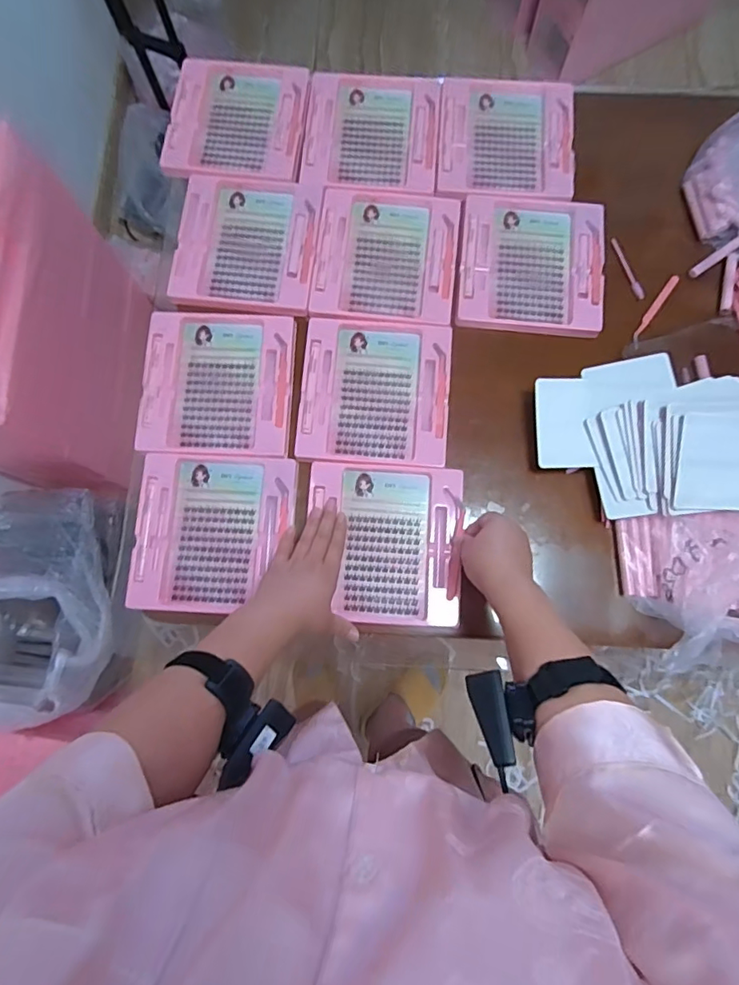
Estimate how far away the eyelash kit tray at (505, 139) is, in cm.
76.6
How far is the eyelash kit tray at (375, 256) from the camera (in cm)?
73.2
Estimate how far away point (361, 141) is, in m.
0.76
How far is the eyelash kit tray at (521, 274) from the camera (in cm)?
72.8
